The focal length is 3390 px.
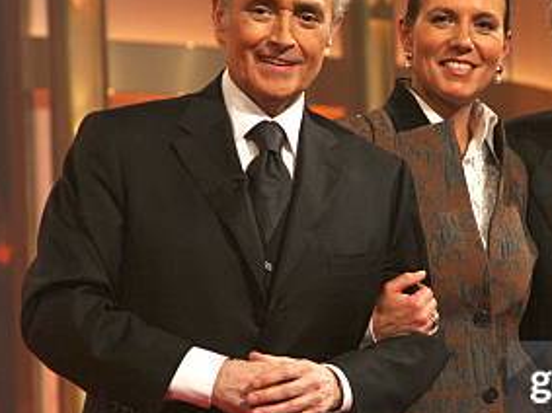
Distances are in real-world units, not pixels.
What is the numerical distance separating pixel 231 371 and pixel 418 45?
89cm

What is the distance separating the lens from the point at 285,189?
4003 millimetres

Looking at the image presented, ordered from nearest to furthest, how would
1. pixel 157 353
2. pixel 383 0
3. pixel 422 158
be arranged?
pixel 157 353, pixel 422 158, pixel 383 0

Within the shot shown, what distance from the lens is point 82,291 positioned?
3.76 m

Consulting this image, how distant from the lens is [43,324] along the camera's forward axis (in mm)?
3770

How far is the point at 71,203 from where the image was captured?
386 centimetres

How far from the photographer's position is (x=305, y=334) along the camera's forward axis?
12.8 feet

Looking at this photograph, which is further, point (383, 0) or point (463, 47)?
point (383, 0)

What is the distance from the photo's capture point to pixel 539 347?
4488 millimetres

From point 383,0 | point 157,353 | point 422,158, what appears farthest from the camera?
point 383,0

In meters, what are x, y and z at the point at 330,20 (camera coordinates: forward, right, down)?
(4.08, 0.07, -0.22)

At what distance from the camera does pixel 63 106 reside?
979cm

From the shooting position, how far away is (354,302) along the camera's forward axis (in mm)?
3982

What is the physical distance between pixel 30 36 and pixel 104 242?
6.46m

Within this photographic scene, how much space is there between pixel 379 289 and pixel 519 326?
499 millimetres

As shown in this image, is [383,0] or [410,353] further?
[383,0]

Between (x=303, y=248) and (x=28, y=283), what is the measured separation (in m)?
0.32

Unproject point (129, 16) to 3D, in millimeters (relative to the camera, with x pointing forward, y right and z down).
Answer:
(10120, -435, -566)

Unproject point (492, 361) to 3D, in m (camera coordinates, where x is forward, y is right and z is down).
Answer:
(4.34, 0.28, 0.20)

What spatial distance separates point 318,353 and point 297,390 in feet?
0.65

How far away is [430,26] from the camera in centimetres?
447

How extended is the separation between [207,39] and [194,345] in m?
6.35

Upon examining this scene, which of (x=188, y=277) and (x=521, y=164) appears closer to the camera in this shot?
(x=188, y=277)
